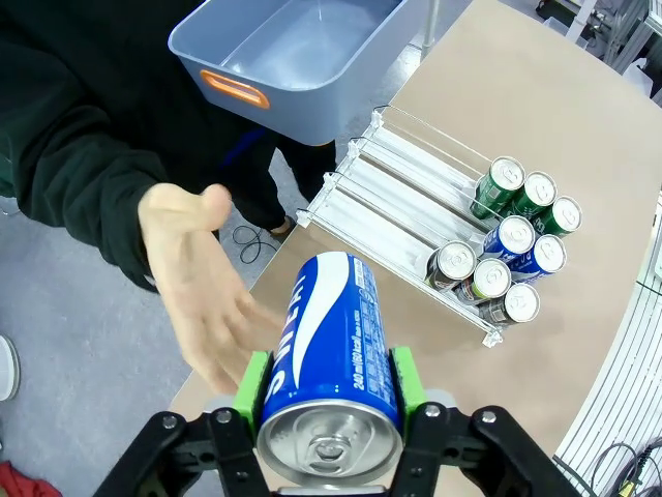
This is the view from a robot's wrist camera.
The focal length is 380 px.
Pixel <532, 446> is less than 40 millimetres from camera, true? Return JSON. Answer: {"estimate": false}
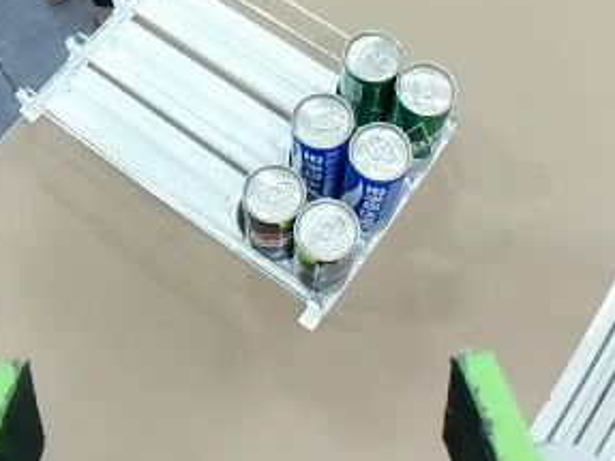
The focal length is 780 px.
Pixel <556, 281> is less than 500 millimetres from camera, true? Return JSON. Answer: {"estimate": false}
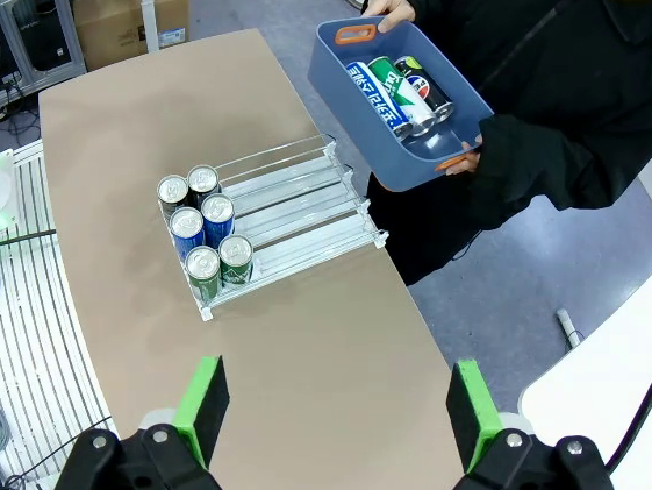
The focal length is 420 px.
Pixel <251, 148> is less than 1600 millimetres from camera, true? Return JSON. Answer: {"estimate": true}
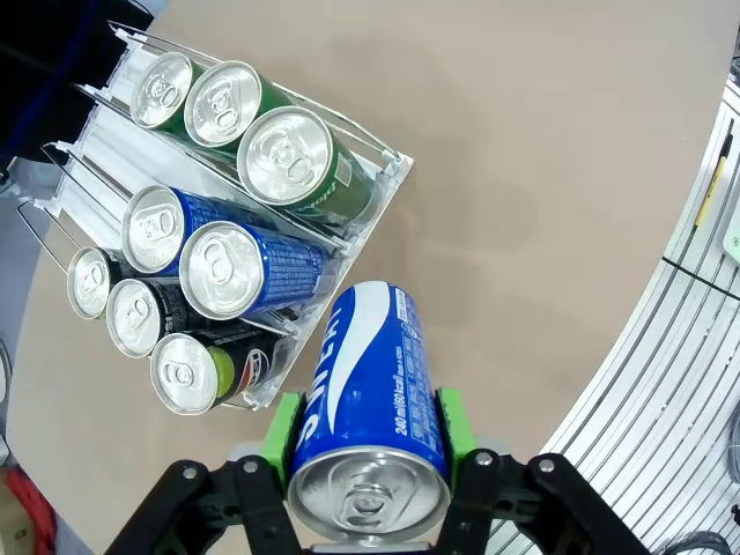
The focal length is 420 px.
Pixel <172, 149> is less than 700 millimetres from camera, true? Return JSON. Answer: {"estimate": true}
